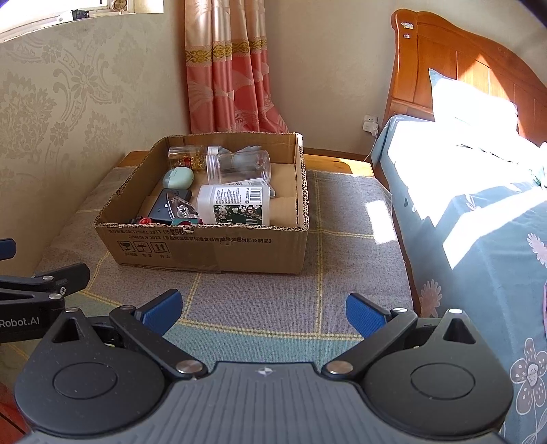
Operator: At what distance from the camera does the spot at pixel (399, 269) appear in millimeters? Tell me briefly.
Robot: Around 306 mm.
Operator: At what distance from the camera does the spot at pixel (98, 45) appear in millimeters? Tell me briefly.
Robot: Around 329 mm.
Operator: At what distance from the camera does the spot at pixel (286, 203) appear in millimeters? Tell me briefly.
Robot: Around 362 mm.
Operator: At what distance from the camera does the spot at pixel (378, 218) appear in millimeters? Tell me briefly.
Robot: Around 375 mm.
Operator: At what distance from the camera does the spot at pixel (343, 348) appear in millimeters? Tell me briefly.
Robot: Around 237 mm.
